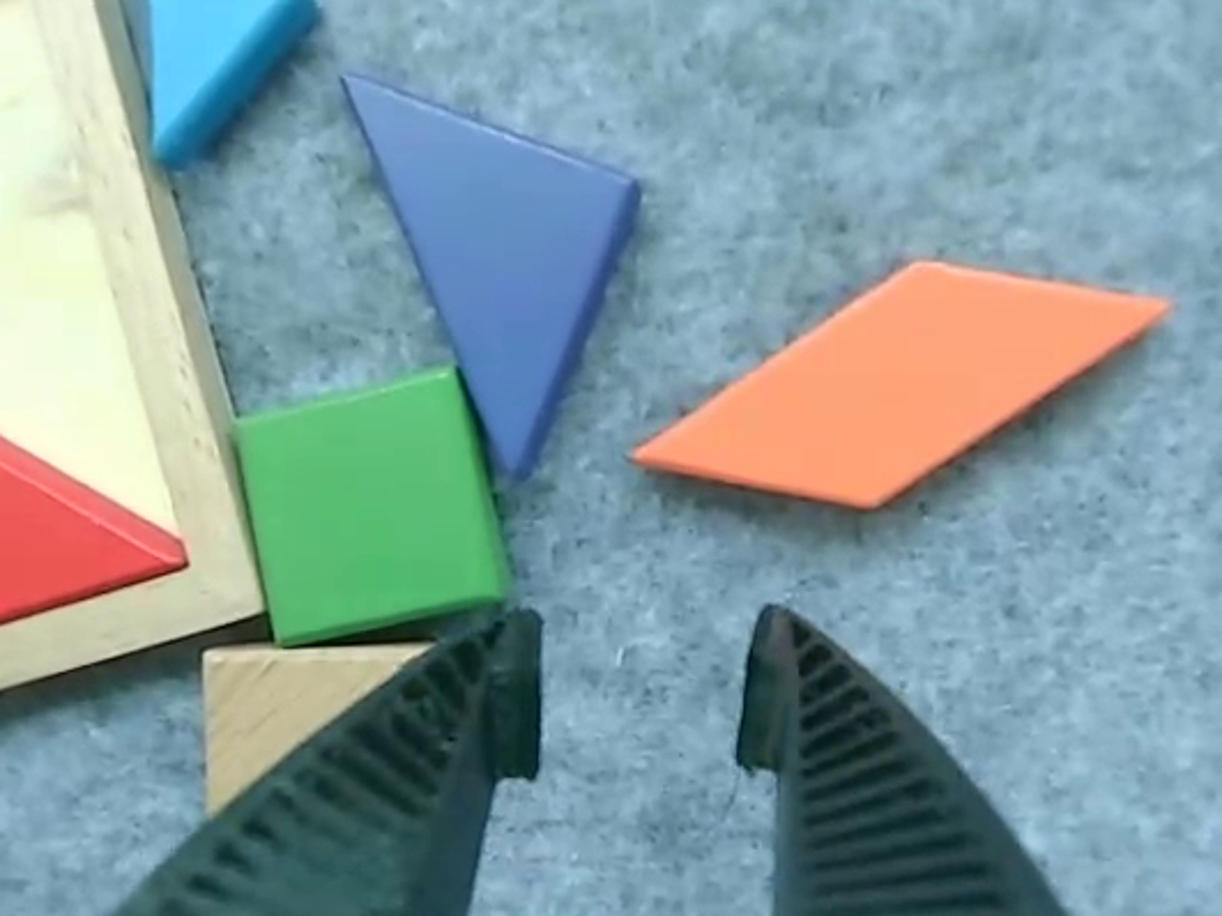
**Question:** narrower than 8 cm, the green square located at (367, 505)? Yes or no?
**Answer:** Yes.

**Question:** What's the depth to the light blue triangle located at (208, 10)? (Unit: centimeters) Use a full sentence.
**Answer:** The light blue triangle located at (208, 10) is at a depth of 16.0 cm.

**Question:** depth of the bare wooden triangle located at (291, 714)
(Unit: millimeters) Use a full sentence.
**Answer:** The bare wooden triangle located at (291, 714) appears at a camera distance of 157 mm.

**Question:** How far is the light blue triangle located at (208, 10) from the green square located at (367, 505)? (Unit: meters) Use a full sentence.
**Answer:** The direct distance between the light blue triangle located at (208, 10) and the green square located at (367, 505) works out to 0.080 m.

